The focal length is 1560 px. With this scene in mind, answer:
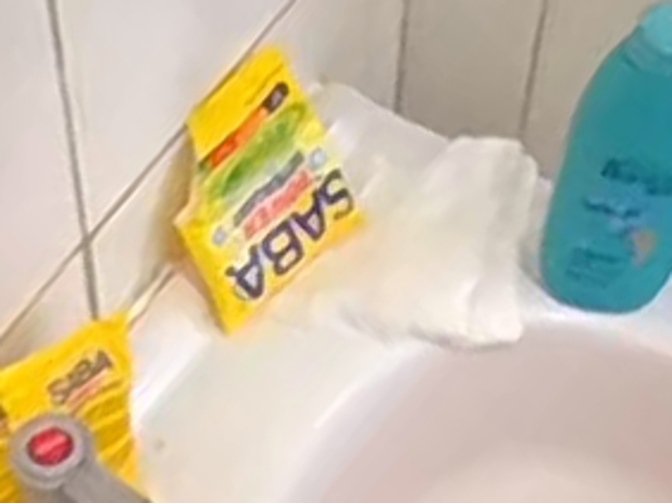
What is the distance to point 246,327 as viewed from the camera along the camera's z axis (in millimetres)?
682

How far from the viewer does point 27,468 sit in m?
0.506

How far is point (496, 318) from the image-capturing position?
2.239 ft

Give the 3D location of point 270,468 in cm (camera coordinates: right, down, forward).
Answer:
(-2.9, 9.7, 70.0)

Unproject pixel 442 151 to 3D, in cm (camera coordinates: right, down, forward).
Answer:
(5.1, -4.8, 75.1)

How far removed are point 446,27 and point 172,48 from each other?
240 mm

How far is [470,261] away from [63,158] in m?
0.200

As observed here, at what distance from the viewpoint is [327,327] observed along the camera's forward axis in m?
0.687

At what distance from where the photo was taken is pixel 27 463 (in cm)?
50.6

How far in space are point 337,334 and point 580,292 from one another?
4.31 inches

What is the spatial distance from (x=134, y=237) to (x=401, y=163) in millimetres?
165

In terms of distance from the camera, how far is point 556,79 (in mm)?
837

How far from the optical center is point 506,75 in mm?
846

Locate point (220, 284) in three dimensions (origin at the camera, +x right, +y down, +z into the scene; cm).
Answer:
(-4.9, 1.4, 66.8)

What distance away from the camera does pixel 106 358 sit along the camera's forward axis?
1.924 ft

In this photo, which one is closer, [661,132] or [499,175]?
[661,132]

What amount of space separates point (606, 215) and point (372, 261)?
111 mm

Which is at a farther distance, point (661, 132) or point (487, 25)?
point (487, 25)

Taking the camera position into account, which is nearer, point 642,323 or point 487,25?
point 642,323

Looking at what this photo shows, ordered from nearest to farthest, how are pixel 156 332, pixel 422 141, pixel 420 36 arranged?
1. pixel 156 332
2. pixel 422 141
3. pixel 420 36

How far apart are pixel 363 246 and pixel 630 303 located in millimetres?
122

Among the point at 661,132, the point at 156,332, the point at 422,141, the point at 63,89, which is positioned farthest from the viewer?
the point at 422,141

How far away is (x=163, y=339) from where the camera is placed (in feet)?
2.231
